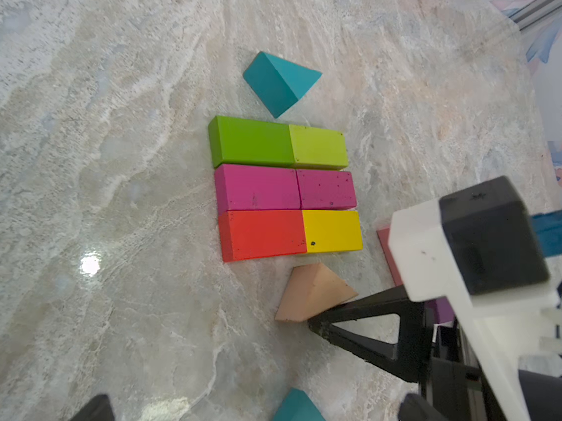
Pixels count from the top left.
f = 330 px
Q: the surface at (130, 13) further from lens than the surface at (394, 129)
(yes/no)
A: No.
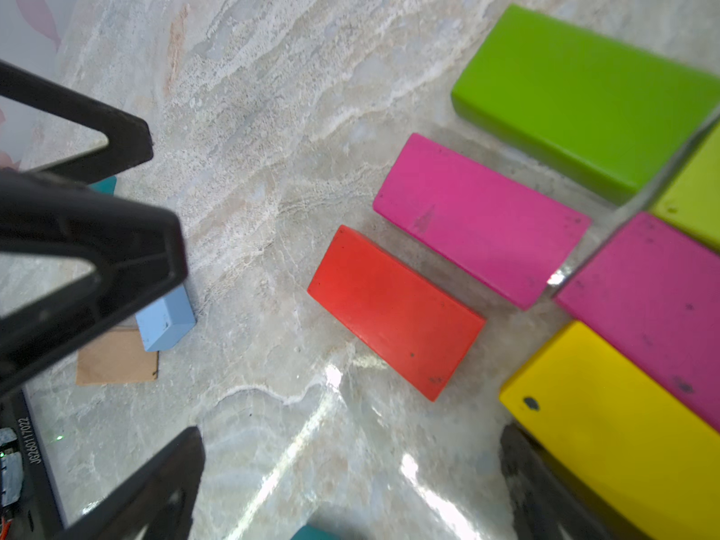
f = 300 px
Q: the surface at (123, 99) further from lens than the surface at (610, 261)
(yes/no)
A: Yes.
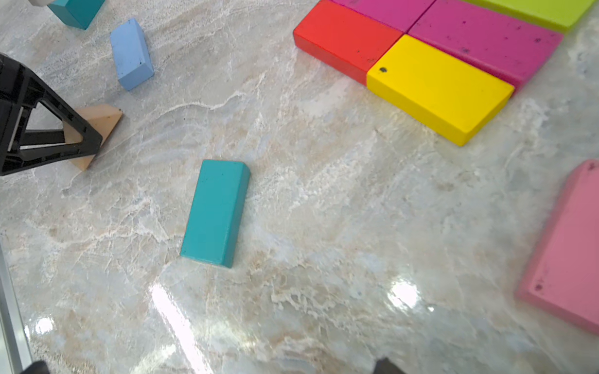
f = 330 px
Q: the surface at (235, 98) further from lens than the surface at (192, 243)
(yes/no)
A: Yes.
